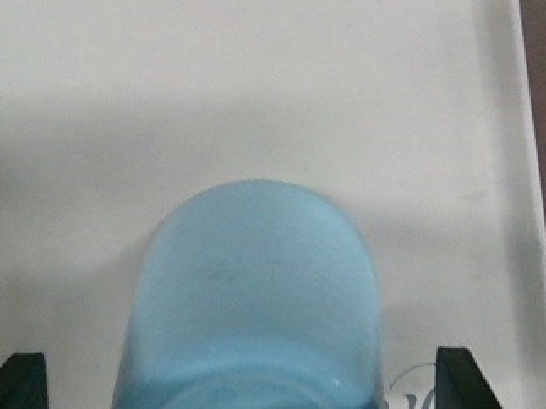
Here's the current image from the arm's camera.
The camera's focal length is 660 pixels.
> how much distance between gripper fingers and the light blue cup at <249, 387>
1.8 inches
